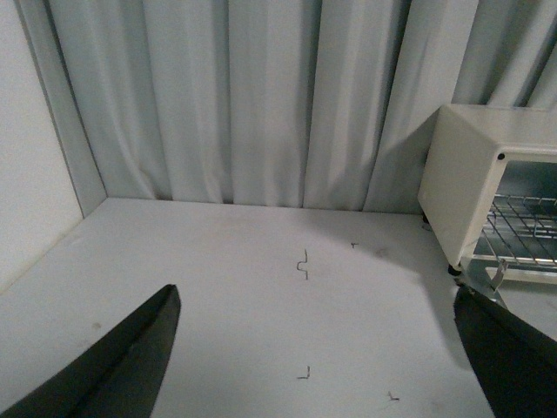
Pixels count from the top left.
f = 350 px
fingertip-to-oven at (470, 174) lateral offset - Right by 0.23 metres.
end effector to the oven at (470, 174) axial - 0.32 metres.
